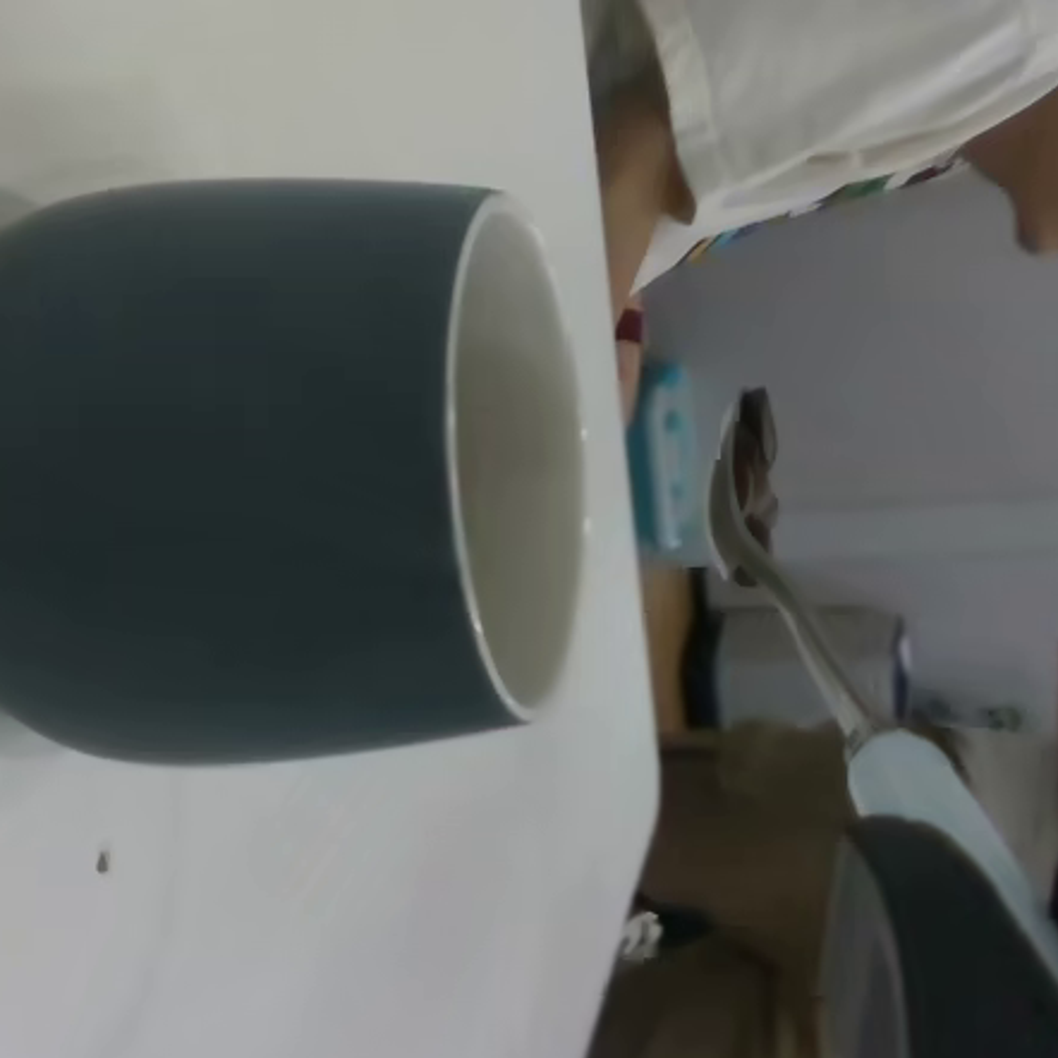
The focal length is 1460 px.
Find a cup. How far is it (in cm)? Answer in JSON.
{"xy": [240, 467], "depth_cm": 19.6}
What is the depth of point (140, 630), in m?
0.210
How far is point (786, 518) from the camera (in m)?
1.550
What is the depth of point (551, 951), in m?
0.584
